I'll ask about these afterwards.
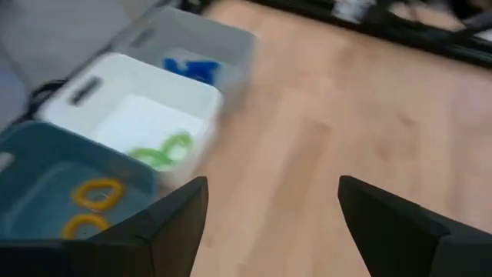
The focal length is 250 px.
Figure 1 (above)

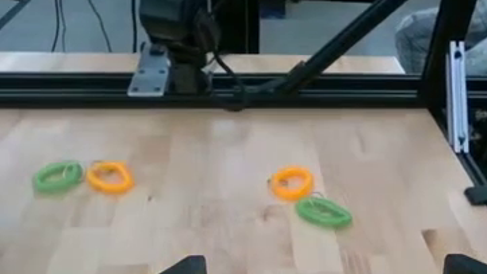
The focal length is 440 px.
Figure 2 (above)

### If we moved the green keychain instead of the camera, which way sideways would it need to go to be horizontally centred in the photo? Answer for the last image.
left

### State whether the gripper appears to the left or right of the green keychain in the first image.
right

